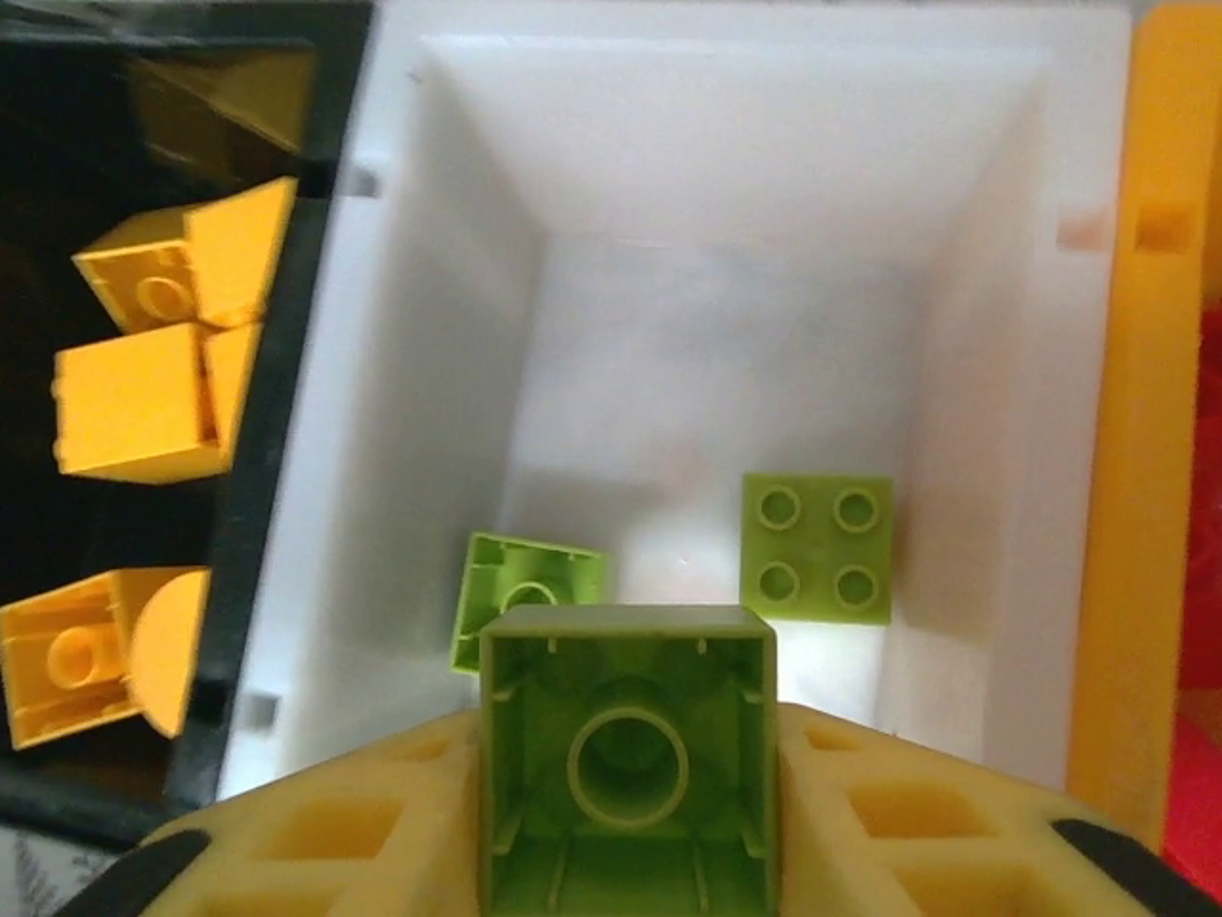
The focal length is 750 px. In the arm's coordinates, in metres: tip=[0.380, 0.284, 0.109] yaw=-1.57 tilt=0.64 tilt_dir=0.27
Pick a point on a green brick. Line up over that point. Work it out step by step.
Green brick: at (629, 755)
Where the gripper would land: (626, 742)
Offset right in the image ~ 0.002 m
Offset up in the image ~ 0.000 m
Image right, in the arm's axes = (cos(yaw), sin(yaw)) = (cos(-1.57), sin(-1.57)) = (0.001, -1.000)
Image up, in the arm's axes = (-sin(yaw), cos(yaw)) = (1.000, 0.001)
Move = offset right * image right + offset up * image up = 0.002 * (0.001, -1.000) + 0.000 * (1.000, 0.001) = (0.000, -0.002) m
Goal = tip + move = (0.380, 0.284) + (0.000, -0.002) = (0.380, 0.282) m
Distance to move = sqrt(0.000**2 + (-0.002)**2) = 0.002 m
Lined up already (within 0.02 m)? 0.002 < 0.02, so yes
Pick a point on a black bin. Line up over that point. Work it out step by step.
Black bin: at (245, 526)
Where the gripper would land: (626, 742)
Offset right in the image ~ -0.065 m
Offset up in the image ~ 0.030 m
Image right, in the arm's axes = (cos(yaw), sin(yaw)) = (cos(-1.57), sin(-1.57)) = (0.001, -1.000)
Image up, in the arm's axes = (-sin(yaw), cos(yaw)) = (1.000, 0.001)
Move = offset right * image right + offset up * image up = -0.065 * (0.001, -1.000) + 0.030 * (1.000, 0.001) = (0.030, 0.065) m
Goal = tip + move = (0.380, 0.284) + (0.030, 0.065) = (0.410, 0.349) m
Distance to move = sqrt(0.030**2 + 0.065**2) = 0.072 m
Lined up already (within 0.02 m)? 0.072 >= 0.02, so no
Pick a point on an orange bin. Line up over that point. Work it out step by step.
Orange bin: at (1137, 480)
Where the gripper would land: (626, 742)
Offset right in the image ~ 0.067 m
Offset up in the image ~ 0.031 m
Image right, in the arm's axes = (cos(yaw), sin(yaw)) = (cos(-1.57), sin(-1.57)) = (0.001, -1.000)
Image up, in the arm's axes = (-sin(yaw), cos(yaw)) = (1.000, 0.001)
Move = offset right * image right + offset up * image up = 0.067 * (0.001, -1.000) + 0.031 * (1.000, 0.001) = (0.031, -0.067) m
Goal = tip + move = (0.380, 0.284) + (0.031, -0.067) = (0.411, 0.217) m
Distance to move = sqrt(0.031**2 + (-0.067)**2) = 0.074 m
Lined up already (within 0.02 m)? 0.074 >= 0.02, so no
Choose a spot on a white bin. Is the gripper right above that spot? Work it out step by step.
White bin: at (480, 172)
Where the gripper would land: (626, 742)
Offset right in the image ~ -0.034 m
Offset up in the image ~ 0.102 m
Image right, in the arm's axes = (cos(yaw), sin(yaw)) = (cos(-1.57), sin(-1.57)) = (0.001, -1.000)
Image up, in the arm's axes = (-sin(yaw), cos(yaw)) = (1.000, 0.001)
Move = offset right * image right + offset up * image up = -0.034 * (0.001, -1.000) + 0.102 * (1.000, 0.001) = (0.102, 0.034) m
Goal = tip + move = (0.380, 0.284) + (0.102, 0.034) = (0.482, 0.318) m
Distance to move = sqrt(0.102**2 + 0.034**2) = 0.108 m
Lined up (within 0.02 m)? 0.108 >= 0.02, so no
